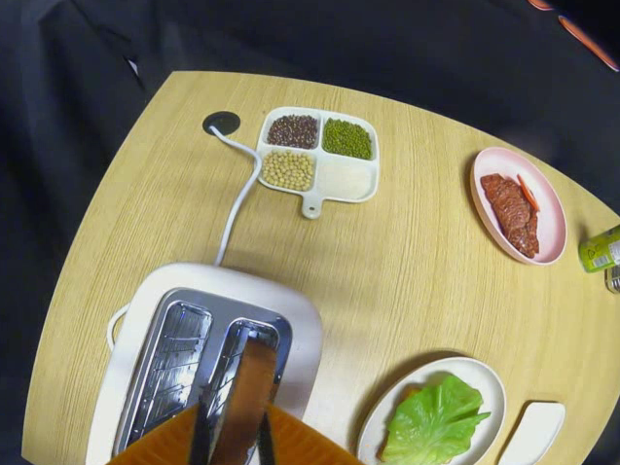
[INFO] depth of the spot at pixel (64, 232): 0.707 meters
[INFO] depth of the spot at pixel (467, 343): 0.341 meters
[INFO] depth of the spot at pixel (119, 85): 0.632 meters
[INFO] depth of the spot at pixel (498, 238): 0.383 meters
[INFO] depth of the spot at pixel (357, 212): 0.402 meters
